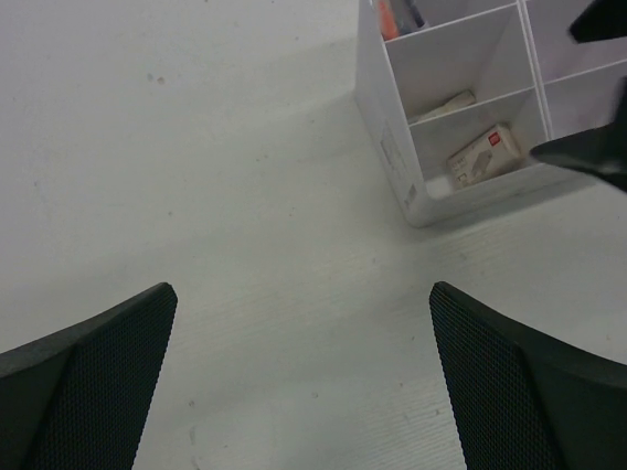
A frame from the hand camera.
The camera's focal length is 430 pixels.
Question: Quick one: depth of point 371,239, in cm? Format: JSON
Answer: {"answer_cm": 35}

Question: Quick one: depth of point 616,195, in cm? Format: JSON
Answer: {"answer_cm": 36}

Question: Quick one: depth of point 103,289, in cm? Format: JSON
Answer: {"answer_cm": 35}

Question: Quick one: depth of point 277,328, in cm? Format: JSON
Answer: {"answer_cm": 33}

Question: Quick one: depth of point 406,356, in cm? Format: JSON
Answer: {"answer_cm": 33}

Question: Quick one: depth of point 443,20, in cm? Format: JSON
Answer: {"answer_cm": 33}

